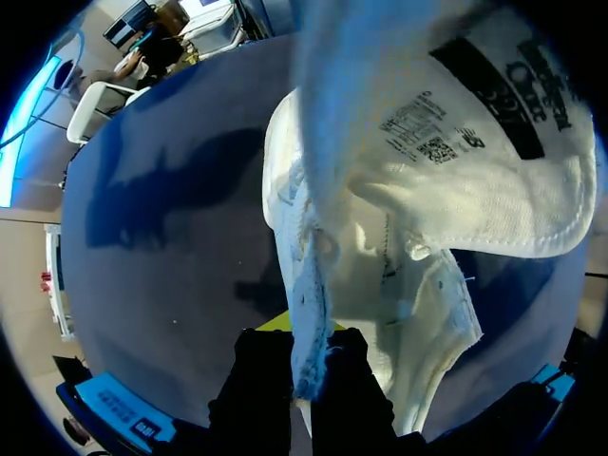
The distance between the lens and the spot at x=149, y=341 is 19.9 centimetres.
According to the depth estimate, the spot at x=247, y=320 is 17.9 centimetres from the camera.
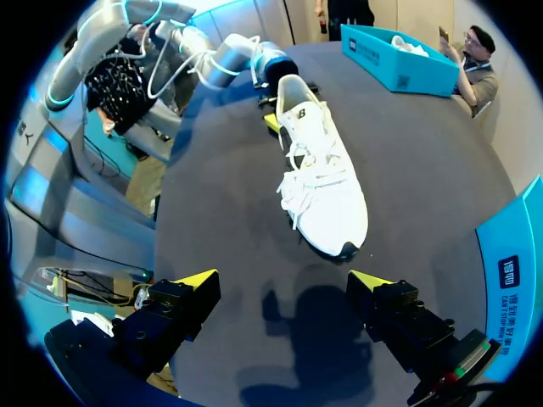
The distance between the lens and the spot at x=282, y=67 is 27.5 centimetres.
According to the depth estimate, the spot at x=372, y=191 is 26.3 centimetres from the camera.
